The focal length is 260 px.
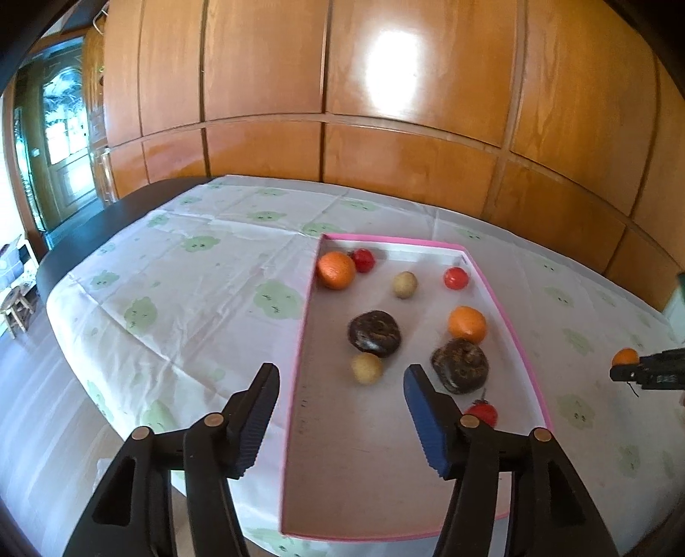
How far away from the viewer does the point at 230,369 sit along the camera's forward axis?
19.5 centimetres

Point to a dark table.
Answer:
(107, 223)

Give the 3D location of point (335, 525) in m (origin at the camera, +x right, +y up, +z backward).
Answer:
(-0.003, -0.134, -0.113)

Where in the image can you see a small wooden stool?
(15, 309)

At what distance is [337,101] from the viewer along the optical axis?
433 millimetres

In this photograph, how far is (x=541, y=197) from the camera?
398mm

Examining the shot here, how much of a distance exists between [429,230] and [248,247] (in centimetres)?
27.8

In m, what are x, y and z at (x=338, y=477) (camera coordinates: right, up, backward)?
(-0.001, -0.113, -0.138)

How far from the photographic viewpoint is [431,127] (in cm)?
40.9

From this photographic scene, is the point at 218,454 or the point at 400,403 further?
the point at 400,403

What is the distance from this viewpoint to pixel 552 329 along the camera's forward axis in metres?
0.25

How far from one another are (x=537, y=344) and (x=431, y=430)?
251 mm

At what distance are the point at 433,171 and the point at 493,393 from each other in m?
0.44

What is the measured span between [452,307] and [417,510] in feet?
0.66

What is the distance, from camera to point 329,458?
148 millimetres

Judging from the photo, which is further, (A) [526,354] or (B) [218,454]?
(A) [526,354]

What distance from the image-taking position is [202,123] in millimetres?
540

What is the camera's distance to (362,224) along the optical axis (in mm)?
391

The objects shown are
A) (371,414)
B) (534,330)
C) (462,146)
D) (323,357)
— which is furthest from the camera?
(462,146)
